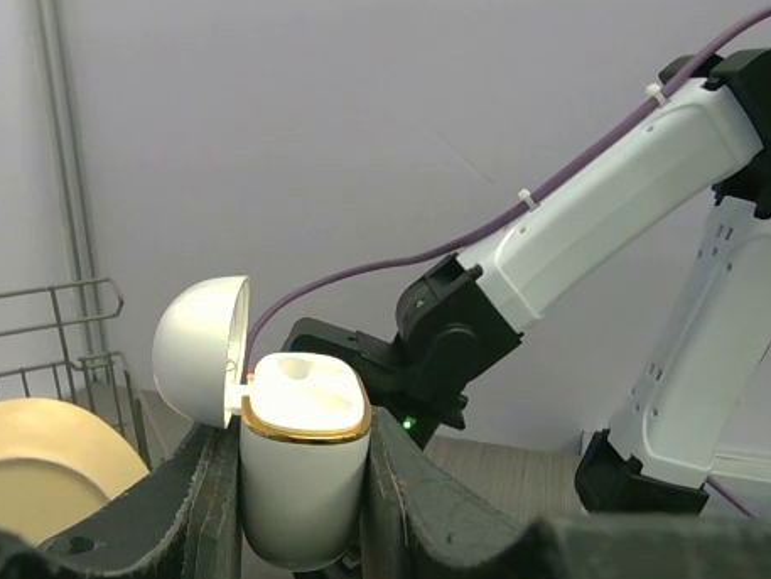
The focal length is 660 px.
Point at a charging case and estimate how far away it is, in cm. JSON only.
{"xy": [302, 405], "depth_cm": 11.2}
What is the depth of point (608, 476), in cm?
48.0
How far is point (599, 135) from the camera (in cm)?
69.5
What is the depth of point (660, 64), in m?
0.655
